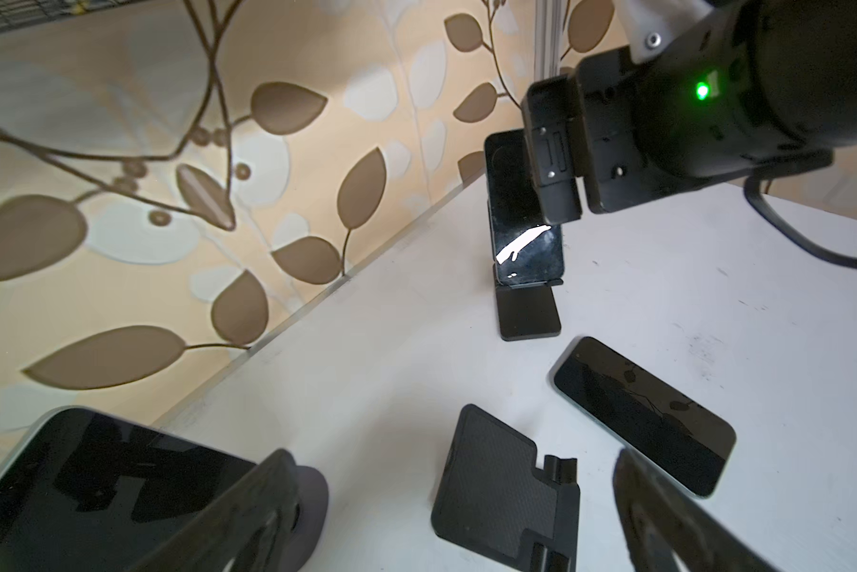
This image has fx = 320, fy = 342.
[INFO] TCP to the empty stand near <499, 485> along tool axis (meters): 0.066
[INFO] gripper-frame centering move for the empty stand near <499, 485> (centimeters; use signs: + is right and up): [2.9, -10.9]
